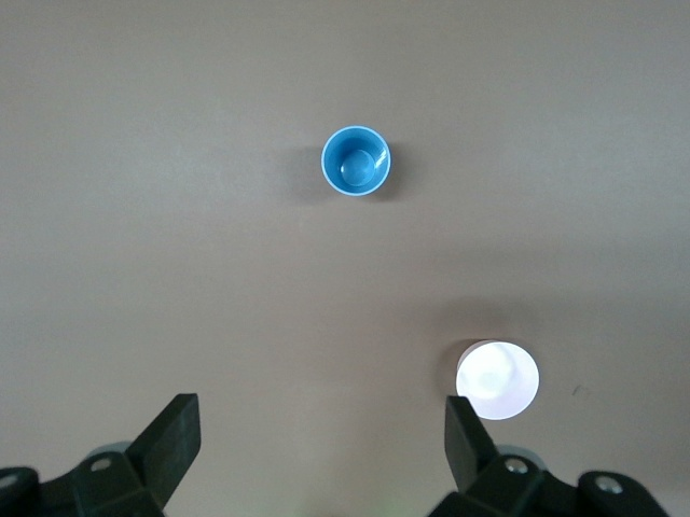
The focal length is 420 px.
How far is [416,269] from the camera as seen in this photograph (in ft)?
2.059

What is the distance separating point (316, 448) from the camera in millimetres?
669

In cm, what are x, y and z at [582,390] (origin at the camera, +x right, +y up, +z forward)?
(36.5, -19.9, 64.6)

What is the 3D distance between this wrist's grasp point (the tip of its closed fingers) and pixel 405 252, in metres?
0.477

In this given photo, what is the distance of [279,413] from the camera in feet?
2.176

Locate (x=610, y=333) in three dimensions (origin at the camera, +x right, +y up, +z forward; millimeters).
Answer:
(401, -107, 633)

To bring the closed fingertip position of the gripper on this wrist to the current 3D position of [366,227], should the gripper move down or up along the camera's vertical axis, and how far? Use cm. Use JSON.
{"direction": "up", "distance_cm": 11.5}

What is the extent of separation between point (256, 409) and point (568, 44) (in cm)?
71.1

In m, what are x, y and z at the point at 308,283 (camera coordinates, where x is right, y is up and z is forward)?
(-0.060, -0.031, 0.635)

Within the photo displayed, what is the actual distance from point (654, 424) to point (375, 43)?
0.720m

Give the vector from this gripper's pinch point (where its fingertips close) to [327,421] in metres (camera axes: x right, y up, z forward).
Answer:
(-0.023, -0.190, 0.499)

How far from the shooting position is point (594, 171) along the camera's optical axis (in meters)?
0.602

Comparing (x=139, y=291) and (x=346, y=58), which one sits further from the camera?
(x=139, y=291)

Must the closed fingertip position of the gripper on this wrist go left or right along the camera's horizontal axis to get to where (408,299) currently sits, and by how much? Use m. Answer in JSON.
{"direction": "right", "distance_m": 0.101}

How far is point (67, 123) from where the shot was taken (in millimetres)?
612

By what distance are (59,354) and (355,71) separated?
633 mm

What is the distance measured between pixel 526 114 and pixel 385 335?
382mm

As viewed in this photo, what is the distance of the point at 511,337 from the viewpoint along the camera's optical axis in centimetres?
63.8

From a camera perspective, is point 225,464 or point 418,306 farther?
point 225,464

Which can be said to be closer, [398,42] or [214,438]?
[398,42]

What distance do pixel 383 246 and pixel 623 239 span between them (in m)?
0.356

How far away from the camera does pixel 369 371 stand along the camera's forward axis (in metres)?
0.650

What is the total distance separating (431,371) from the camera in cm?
64.8

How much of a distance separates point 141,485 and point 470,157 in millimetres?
587

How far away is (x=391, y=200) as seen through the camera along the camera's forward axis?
615mm
